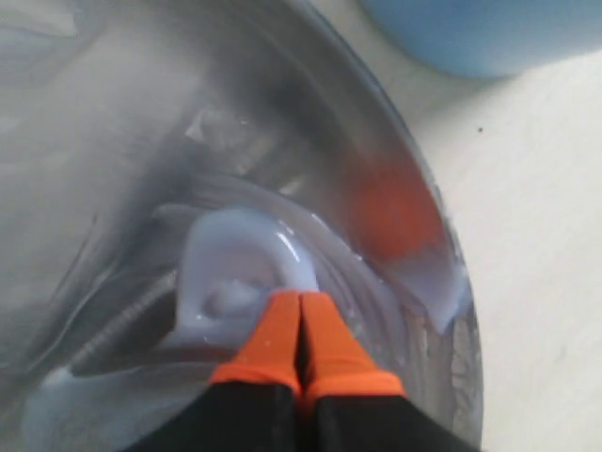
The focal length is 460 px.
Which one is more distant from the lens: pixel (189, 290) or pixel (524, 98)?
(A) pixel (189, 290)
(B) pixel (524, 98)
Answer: (B) pixel (524, 98)
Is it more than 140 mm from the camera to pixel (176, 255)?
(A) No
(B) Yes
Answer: (A) No
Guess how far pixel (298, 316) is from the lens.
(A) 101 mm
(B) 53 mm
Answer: (A) 101 mm
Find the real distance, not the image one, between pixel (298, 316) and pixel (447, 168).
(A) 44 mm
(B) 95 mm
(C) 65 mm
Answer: (C) 65 mm
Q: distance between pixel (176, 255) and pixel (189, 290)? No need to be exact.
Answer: 9 mm
